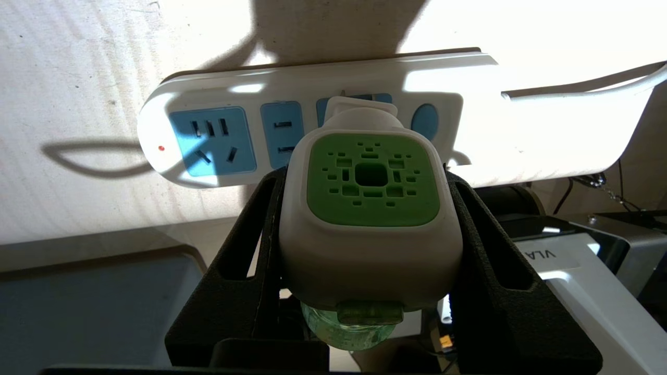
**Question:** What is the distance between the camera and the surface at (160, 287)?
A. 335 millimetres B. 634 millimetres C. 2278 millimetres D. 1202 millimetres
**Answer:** D.

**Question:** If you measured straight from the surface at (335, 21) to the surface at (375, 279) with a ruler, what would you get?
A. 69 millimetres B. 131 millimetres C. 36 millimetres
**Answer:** B.

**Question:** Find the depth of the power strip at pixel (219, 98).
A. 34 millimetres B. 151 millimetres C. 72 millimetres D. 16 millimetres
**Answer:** B.

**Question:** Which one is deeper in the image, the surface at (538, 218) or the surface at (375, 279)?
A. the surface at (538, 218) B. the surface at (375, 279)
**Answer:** A.

